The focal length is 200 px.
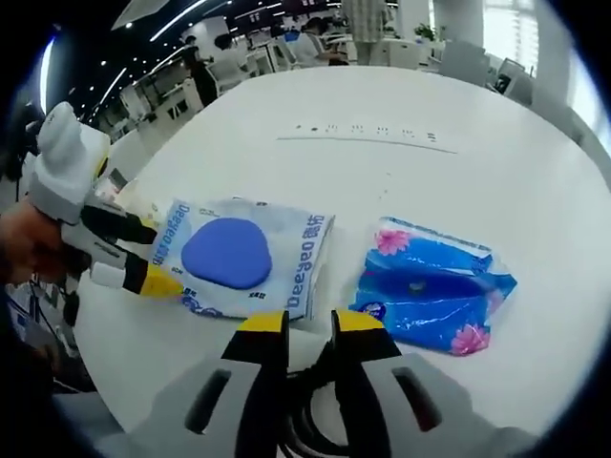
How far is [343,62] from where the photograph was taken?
5.958ft

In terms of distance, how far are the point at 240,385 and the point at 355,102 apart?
0.464 m

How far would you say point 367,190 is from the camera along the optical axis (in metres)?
0.219

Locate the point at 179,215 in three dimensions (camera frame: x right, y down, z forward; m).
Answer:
(-0.173, -0.014, 0.229)

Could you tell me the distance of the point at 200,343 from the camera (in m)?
0.150

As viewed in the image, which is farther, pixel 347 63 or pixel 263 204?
pixel 347 63

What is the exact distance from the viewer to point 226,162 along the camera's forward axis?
1.018 ft

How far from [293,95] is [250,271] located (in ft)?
1.542

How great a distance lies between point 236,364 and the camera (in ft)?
0.188

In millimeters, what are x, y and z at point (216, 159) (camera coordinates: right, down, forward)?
(-168, -120, 326)

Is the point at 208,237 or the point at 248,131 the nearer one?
the point at 208,237

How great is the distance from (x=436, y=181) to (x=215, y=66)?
2.879 metres

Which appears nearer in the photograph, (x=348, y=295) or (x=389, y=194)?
(x=348, y=295)

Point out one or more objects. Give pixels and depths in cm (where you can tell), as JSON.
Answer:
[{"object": "black cable", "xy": [305, 410]}, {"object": "blue tissue packet", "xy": [430, 296], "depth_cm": 12.8}, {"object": "white round table", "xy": [458, 172], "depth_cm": 21.1}]

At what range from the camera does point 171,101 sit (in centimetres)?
331.9

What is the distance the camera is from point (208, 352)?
0.473 ft

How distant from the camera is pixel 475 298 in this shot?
111 millimetres

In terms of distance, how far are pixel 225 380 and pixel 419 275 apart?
5.15 inches
